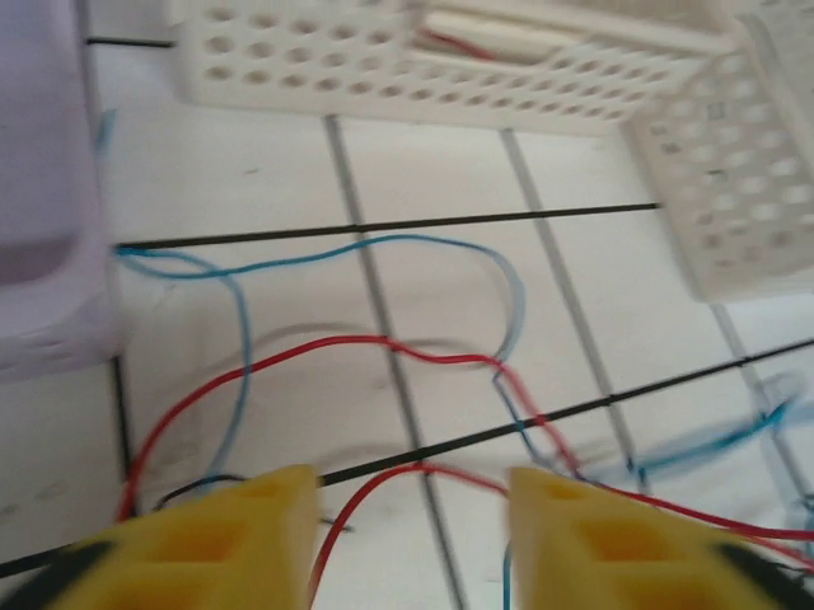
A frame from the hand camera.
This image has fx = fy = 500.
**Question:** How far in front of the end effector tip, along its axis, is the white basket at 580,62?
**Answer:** That'd be 18.6 cm.

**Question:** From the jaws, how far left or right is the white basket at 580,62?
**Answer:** Maybe 7.8 cm right.

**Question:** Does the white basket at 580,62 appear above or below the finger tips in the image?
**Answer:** In the image, the white basket at 580,62 is above the finger tips.

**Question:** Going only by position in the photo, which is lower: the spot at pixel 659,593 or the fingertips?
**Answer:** In the photo, the spot at pixel 659,593 appears lower than the fingertips.

